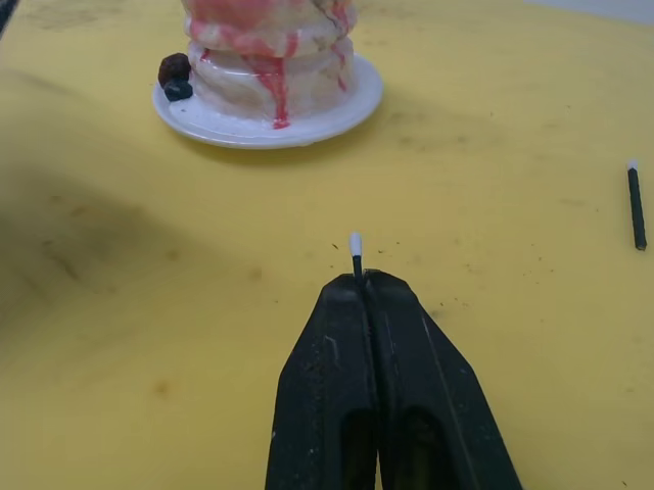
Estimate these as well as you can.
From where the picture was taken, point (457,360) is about 6.9 cm away.
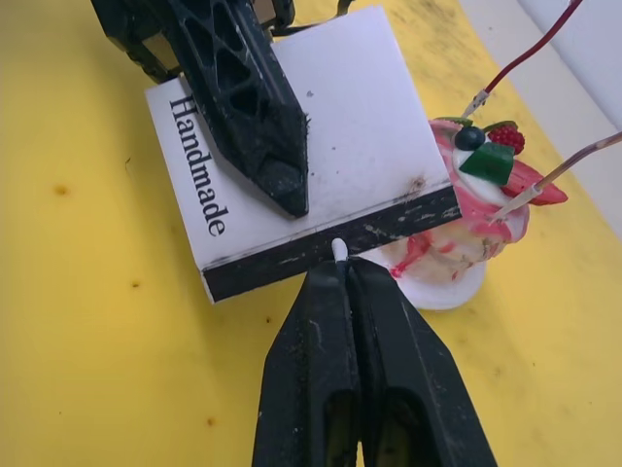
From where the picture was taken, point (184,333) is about 16.8 cm away.
